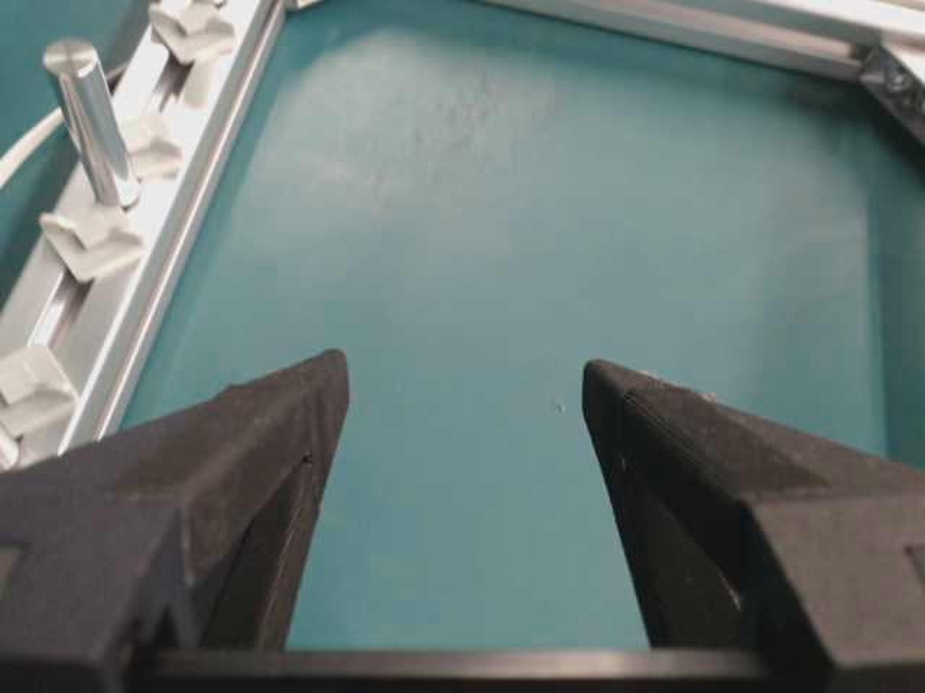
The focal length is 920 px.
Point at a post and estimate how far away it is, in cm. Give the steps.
Pixel: (87, 101)
Edges: (70, 133), (114, 116)
Span in pixels = √((114 − 70)² + (133 − 116)²) = 47 px
Physical span ≈ 1.1 cm
Depth = focal length × physical span / span in pixels = 920 × 1.1 / 47 = 21.5 cm
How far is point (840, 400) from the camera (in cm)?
27.8
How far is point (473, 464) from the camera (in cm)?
25.4
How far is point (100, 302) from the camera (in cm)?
23.1
